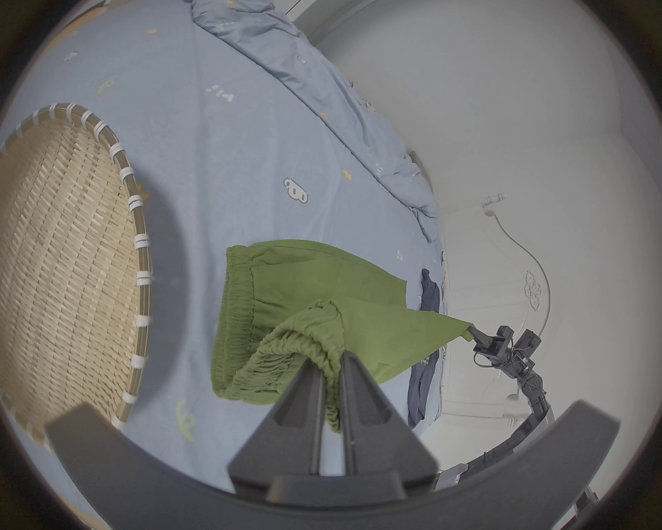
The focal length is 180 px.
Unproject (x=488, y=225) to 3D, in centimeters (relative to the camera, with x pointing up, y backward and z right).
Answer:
(26.5, -94.9, 106.8)

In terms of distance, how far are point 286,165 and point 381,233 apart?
1.043 ft

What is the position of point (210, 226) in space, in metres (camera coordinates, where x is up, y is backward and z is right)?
(0.046, -0.184, -0.142)

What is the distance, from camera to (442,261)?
1.09 meters

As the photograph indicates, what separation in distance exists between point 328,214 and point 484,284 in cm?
107.7

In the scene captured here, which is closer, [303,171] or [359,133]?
[303,171]

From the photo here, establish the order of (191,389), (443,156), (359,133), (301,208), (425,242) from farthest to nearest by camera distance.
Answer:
1. (443,156)
2. (425,242)
3. (359,133)
4. (301,208)
5. (191,389)

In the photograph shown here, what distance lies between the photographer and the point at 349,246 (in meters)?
0.37

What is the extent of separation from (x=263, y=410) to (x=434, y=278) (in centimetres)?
97.4

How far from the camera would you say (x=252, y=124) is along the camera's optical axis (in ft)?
0.79

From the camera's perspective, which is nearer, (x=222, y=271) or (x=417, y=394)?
(x=222, y=271)

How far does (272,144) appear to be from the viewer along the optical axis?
26.7 cm

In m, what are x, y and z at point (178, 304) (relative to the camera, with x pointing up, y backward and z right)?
(-0.041, -0.146, -0.157)

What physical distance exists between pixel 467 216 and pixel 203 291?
1519 mm

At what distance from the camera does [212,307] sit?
17.3cm

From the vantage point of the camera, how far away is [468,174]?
3.888ft

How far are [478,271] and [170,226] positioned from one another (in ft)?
4.36

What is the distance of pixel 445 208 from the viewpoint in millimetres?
1252

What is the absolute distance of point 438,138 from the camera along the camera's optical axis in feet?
3.76

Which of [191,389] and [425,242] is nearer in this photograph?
[191,389]

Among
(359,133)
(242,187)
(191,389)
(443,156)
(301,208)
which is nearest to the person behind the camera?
(191,389)

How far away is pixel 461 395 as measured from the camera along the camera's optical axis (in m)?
0.69

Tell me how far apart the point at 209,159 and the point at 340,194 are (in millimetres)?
270
